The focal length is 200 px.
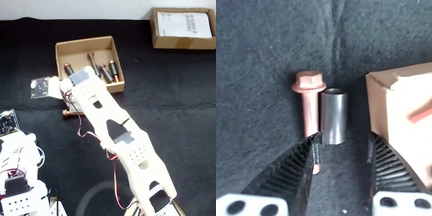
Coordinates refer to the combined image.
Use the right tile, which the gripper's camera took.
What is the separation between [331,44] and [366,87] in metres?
0.043

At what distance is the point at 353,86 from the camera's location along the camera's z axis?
0.157 m

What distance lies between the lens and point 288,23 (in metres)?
0.131

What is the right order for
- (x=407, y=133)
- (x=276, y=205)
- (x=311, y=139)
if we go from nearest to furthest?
(x=276, y=205) < (x=311, y=139) < (x=407, y=133)

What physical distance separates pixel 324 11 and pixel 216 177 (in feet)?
0.472

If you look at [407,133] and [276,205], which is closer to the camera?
[276,205]

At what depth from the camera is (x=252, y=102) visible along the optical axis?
0.473 feet

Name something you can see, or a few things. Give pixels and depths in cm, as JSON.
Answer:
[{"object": "sleeve", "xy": [334, 116], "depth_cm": 15.0}, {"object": "bolt", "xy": [309, 108], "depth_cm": 14.9}]

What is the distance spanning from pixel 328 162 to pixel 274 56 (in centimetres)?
9.8

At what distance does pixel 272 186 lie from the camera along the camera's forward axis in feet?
0.285

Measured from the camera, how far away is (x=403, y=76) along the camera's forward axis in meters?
0.133

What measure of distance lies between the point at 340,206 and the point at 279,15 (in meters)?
0.172

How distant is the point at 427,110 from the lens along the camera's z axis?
0.161m

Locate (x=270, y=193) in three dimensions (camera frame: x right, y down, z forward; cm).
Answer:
(-2.1, 3.4, 8.3)

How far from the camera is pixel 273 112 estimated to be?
0.149 metres

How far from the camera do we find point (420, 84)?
0.151m

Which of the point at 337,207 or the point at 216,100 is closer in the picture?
the point at 216,100

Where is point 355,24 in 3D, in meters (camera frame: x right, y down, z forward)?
(0.022, -0.057, 0.138)
